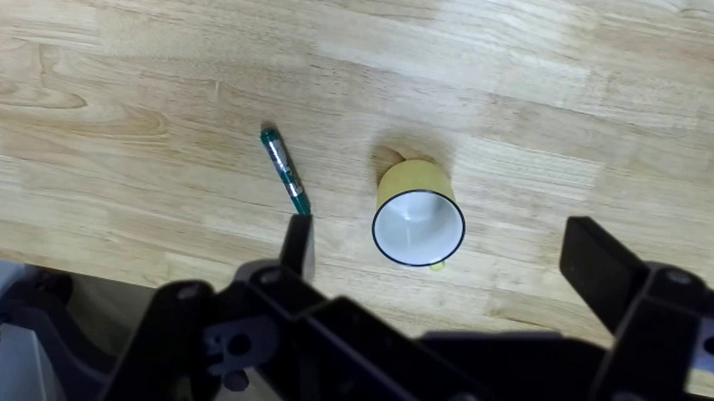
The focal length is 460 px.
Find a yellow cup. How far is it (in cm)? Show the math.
Position in the image: (417, 223)
Edge pixels: (412, 265), (429, 162)
Span in pixels = √((429 - 412)² + (265 - 162)²) = 104 px
Real span ≈ 11.4 cm
Distance from the camera = focal length × real span / span in pixels = 460 × 11.4 / 104 = 50.4 cm
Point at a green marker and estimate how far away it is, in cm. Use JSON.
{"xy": [271, 137], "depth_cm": 51.8}
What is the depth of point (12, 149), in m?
0.565
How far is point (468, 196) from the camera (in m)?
0.555
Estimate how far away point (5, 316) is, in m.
1.388
